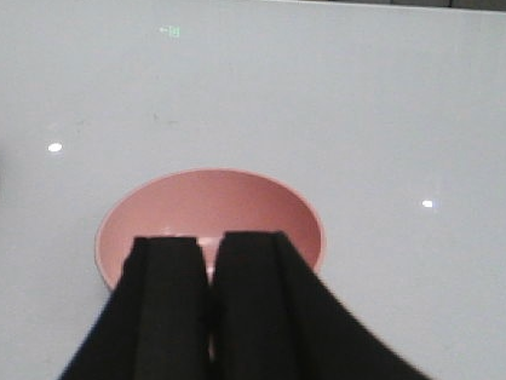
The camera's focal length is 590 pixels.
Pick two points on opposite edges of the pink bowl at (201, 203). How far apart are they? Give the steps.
Real size ~ 13.2 cm
Opposite edges: (97, 233), (316, 214)
Size in pixels = sqrt((316 - 97)**2 + (233 - 214)**2) = 220 px
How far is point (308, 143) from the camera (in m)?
0.540
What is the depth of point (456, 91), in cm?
61.5
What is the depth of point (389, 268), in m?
0.399
